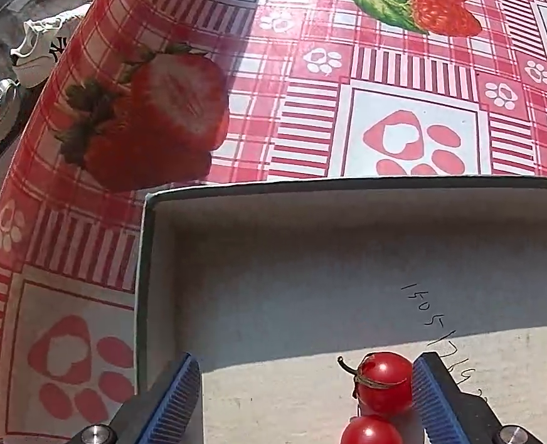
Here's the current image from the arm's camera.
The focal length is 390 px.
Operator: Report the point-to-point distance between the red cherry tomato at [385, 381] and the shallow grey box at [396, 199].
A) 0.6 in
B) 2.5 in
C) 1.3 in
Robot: B
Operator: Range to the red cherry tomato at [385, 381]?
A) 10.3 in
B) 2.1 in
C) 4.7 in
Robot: C
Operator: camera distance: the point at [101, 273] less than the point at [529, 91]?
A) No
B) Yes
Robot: B
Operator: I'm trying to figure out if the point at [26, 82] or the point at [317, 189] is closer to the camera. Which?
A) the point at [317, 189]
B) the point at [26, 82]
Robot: A
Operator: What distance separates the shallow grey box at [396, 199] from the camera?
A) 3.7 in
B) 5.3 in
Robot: B
